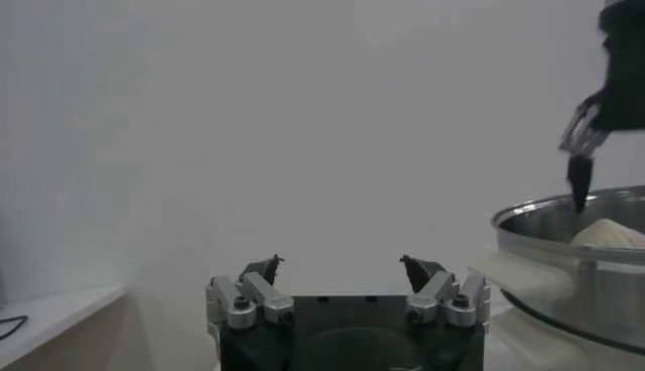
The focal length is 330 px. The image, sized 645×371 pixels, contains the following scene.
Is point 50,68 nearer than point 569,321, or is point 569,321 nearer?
point 569,321

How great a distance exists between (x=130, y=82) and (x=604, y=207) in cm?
75.2

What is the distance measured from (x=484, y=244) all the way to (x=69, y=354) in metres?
0.848

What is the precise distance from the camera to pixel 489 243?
2.064ft

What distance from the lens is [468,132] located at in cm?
60.2

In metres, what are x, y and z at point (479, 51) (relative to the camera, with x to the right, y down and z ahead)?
(0.276, -0.239, 0.585)

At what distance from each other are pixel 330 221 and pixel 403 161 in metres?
0.175

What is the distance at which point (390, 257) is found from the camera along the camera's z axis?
632 mm

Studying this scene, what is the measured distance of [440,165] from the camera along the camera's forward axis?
609 millimetres

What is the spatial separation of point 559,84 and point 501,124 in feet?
0.406

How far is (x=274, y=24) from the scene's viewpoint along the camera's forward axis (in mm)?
582

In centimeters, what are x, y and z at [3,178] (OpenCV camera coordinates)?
(-59.8, -1.5, 61.3)

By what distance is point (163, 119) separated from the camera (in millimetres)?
599

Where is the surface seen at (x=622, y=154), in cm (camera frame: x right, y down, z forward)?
(54.7, -5.9, 60.2)

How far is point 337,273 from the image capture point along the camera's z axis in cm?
63.5

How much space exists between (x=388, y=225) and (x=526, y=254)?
33.3cm

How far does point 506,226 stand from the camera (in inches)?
15.07

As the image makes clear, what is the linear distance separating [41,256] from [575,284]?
2.726 feet

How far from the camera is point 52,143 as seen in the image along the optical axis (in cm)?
60.4

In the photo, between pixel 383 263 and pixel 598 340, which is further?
pixel 383 263
